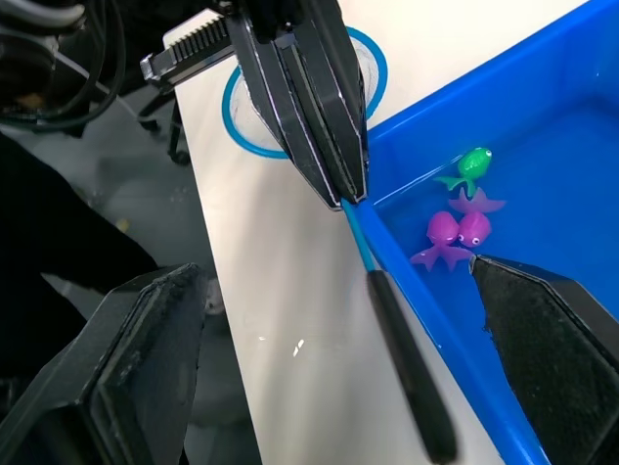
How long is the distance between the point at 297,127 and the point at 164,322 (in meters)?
0.076

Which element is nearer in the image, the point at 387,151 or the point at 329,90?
the point at 329,90

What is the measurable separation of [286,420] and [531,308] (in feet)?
0.660

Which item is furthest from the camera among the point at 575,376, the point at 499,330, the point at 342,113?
the point at 342,113

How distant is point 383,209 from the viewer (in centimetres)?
25.7

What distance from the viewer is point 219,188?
36.9 centimetres

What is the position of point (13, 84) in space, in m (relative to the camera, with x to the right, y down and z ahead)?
(-0.188, -0.094, 0.238)

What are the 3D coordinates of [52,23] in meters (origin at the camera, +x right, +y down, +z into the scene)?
(-0.156, -0.126, 0.227)

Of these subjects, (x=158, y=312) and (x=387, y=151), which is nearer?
(x=158, y=312)

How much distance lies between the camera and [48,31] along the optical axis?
0.231m

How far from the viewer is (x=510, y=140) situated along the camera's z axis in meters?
0.245

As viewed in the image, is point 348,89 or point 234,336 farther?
point 234,336

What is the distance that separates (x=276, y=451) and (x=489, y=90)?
0.248 meters

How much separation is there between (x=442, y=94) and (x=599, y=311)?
172 mm

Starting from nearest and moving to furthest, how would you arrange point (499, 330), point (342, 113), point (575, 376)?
point (575, 376) < point (499, 330) < point (342, 113)

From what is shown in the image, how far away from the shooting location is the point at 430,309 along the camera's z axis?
0.135 m

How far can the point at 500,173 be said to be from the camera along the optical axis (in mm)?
238

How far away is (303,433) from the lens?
9.07 inches

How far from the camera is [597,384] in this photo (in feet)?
0.194

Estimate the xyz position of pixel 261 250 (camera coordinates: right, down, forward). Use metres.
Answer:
(-0.039, 0.014, 0.313)

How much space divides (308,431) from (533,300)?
7.62 inches

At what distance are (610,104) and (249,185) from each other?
0.897 ft

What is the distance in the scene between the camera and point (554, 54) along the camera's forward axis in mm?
216
